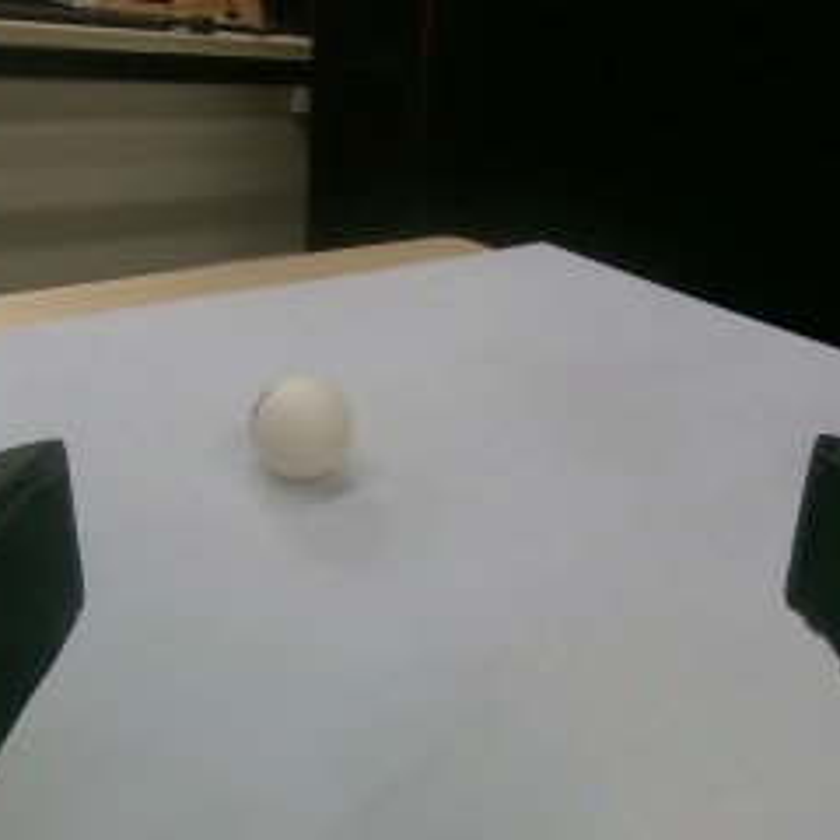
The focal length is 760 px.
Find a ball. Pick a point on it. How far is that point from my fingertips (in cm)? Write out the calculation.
Where the fingertips would meet: pixel (421, 470), depth: about 11.4 cm
Ball: pixel (302, 425), depth: about 28.1 cm
Ahead = object depth - fingertip depth = 28.1 - 11.4 = 16.7 cm
Right of the fingertips: about -3.0 cm
Down from the fingertips: about -0.6 cm
Distance = sqrt(ahead^2 + right^2 + down^2) = sqrt(16.7^2 + (-3.0)^2 + (-0.6)^2) = 17.0 cm
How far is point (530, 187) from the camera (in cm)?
120.0
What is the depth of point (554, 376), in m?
0.416
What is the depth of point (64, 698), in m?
0.201
